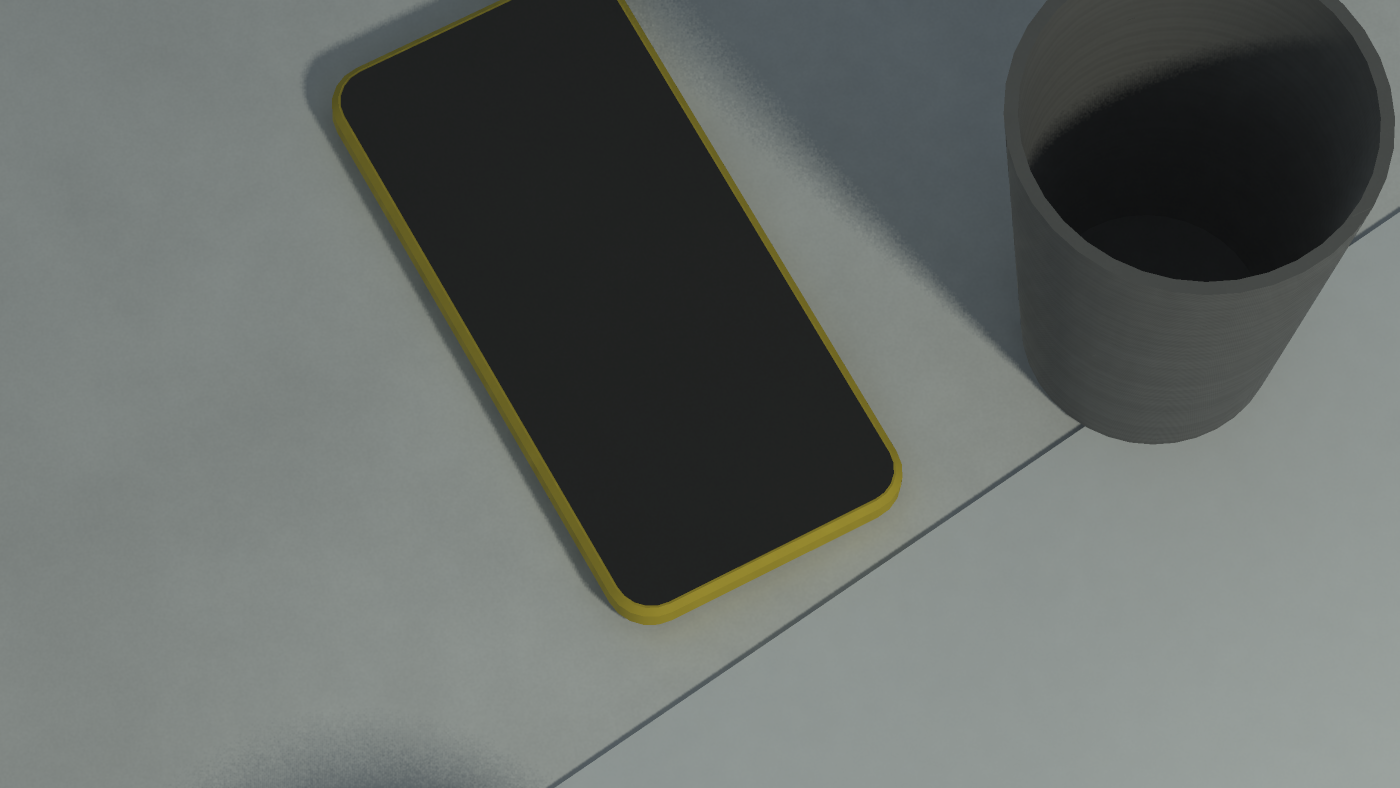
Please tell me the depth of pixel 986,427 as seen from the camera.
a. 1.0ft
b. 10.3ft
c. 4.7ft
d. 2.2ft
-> c. 4.7ft
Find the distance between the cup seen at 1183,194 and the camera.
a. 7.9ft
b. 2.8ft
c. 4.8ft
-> c. 4.8ft
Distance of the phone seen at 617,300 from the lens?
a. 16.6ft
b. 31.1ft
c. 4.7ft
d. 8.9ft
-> c. 4.7ft
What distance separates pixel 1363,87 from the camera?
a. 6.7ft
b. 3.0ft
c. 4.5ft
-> c. 4.5ft
